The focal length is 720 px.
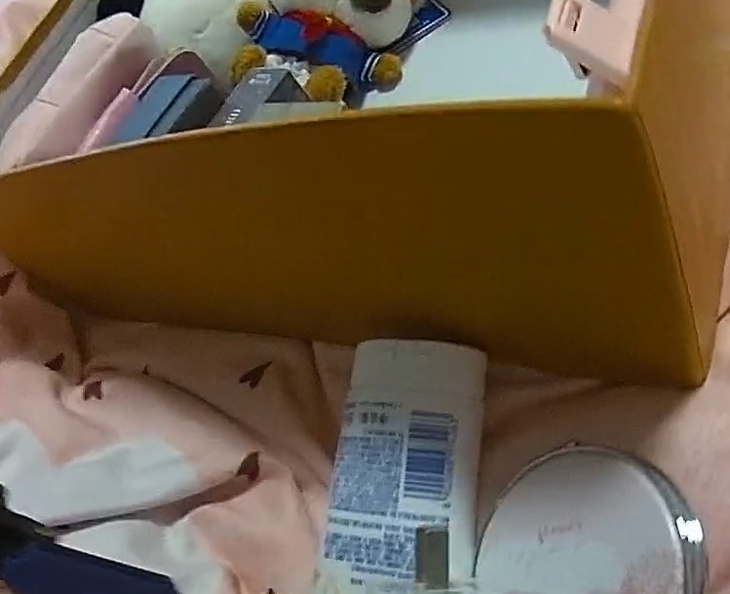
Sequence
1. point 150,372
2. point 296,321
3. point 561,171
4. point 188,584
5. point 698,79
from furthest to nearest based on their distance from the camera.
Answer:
1. point 150,372
2. point 296,321
3. point 188,584
4. point 698,79
5. point 561,171

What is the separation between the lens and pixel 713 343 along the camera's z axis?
7.53 inches

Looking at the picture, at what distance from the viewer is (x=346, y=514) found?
0.22 m

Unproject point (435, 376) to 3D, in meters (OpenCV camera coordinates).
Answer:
(0.021, 0.024, 0.221)

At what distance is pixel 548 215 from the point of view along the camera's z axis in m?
0.14

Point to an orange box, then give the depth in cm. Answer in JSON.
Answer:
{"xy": [394, 215], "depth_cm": 16.8}

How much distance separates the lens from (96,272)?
0.28m

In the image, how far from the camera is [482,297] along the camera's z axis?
189 millimetres

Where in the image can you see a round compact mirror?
(598,566)

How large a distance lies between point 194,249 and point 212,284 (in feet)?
0.08

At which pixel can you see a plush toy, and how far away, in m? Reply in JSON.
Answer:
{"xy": [340, 5], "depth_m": 0.312}

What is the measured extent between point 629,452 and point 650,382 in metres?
0.02

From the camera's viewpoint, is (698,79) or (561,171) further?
(698,79)

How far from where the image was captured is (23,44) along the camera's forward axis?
1.023 feet

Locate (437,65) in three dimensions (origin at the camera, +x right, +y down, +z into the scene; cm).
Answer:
(3.0, -10.7, 32.3)

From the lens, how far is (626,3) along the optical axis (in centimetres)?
25.8

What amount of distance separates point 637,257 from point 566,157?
33mm

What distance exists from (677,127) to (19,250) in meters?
0.26

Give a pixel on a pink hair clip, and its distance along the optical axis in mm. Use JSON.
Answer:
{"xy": [589, 24], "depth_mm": 220}

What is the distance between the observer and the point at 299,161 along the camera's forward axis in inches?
6.37

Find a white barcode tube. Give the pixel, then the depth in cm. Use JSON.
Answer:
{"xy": [408, 458], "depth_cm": 21.6}

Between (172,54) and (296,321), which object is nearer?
(296,321)
